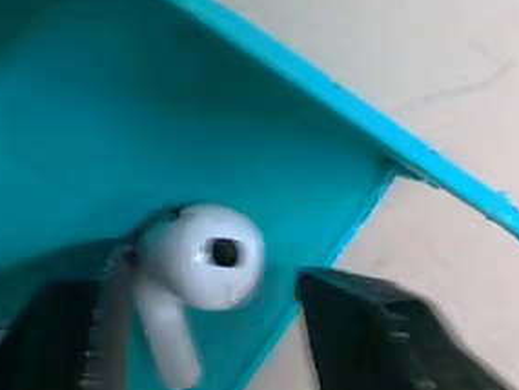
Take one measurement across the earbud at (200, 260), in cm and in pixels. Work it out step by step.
Actual size ≈ 2.3 cm
Endpoints: (150, 344), (231, 210)
Size in the image = √((231 − 150)² + (344 − 210)²) = 157 px
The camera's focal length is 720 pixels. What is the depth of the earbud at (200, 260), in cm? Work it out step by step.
Distance = focal length × actual size / size in the image = 720 × 2.3 / 157 = 10.5 cm
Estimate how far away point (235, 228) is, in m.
0.101
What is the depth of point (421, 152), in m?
0.092
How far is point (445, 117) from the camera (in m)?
0.117
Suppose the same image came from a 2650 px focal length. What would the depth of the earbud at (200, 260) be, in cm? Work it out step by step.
Distance = focal length × actual size / size in the image = 2650 × 2.3 / 157 = 38.8 cm
